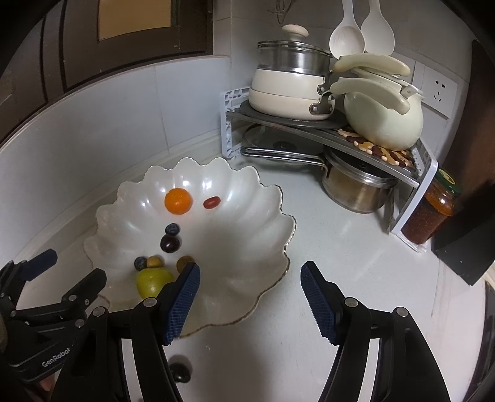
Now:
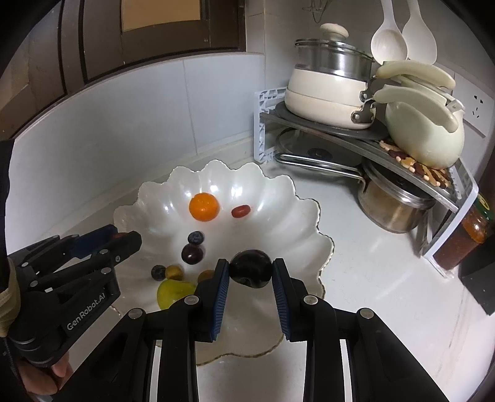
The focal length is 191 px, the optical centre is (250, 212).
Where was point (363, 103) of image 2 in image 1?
[320, 95]
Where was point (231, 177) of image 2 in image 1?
[201, 172]
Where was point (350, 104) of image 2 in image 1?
[308, 98]
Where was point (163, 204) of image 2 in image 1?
[140, 201]
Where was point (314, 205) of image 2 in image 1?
[276, 190]
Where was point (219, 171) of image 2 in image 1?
[190, 167]
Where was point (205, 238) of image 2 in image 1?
[181, 228]
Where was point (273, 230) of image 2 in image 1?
[242, 216]
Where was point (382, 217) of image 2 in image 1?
[347, 200]
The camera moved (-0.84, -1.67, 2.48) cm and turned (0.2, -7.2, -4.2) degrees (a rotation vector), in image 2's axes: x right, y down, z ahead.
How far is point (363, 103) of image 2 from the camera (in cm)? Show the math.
Match in image 1: (320, 95)
Lens distortion: too large to triangulate
Depth ≈ 22.1 cm
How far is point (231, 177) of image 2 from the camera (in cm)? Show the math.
Match in image 1: (201, 172)
Lens distortion: small
With the camera's turn undone = (201, 172) rotated by (-0.2, 7.2, 4.2) degrees = (229, 171)
Disparity in y = 171 − 177 = -6 px, too small to triangulate
Depth ≈ 30.0 cm
